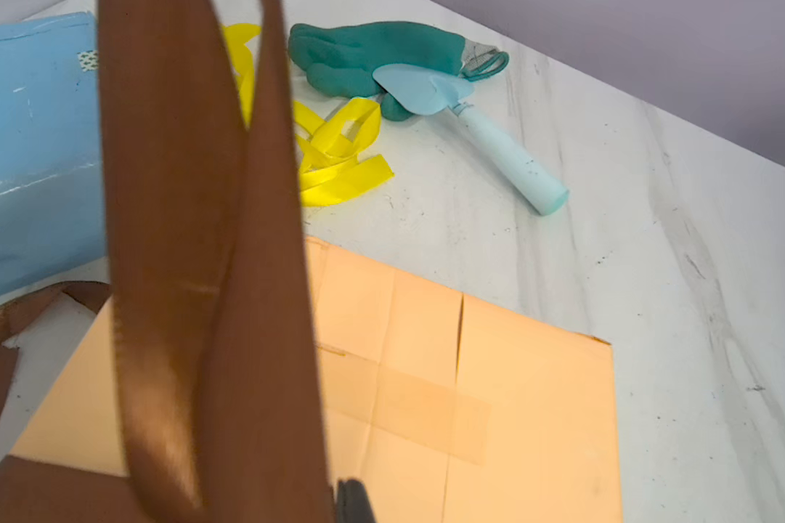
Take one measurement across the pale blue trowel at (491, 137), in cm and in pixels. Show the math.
Real size ~ 18.6 cm
Opposite edges: (397, 64), (567, 196)
Apparent size = sqrt((567 - 397)**2 + (196 - 64)**2) = 215 px
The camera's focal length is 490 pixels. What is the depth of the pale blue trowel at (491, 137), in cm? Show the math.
Depth = focal length * real size / apparent size = 490 * 18.6 / 215 = 42.4 cm
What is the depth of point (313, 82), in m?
0.411
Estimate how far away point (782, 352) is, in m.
0.337
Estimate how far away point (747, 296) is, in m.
0.361
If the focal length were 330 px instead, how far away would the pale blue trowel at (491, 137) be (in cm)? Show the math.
Depth = focal length * real size / apparent size = 330 * 18.6 / 215 = 28.5 cm
